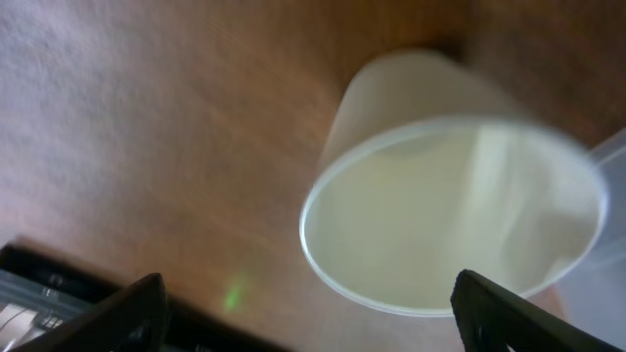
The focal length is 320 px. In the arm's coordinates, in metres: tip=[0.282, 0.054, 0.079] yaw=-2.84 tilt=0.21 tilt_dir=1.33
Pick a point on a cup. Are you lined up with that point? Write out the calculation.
Cup: pixel (450, 224)
Spot straight below the gripper: (314, 268)
Error right in the image ~ 0.051 m
Error up in the image ~ -0.005 m (as if seen from straight overhead; perspective puts the point's pixel above the landing spot)
Image right, in the arm's axes = (cos(yaw), sin(yaw)) = (cos(-2.84), sin(-2.84)) = (-0.955, -0.297)
Image up, in the arm's axes = (-sin(yaw), cos(yaw)) = (0.297, -0.955)
Move = error right * image right + error up * image up = 0.051 * (-0.955, -0.297) + (-0.005) * (0.297, -0.955) = (-0.050, -0.010) m
New position = tip + move = (0.282, 0.054) + (-0.050, -0.010) = (0.232, 0.044) m
Length of the move = sqrt((-0.050)**2 + (-0.010)**2) = 0.051 m
Lined up (within 0.02 m)? 0.051 >= 0.02, so no
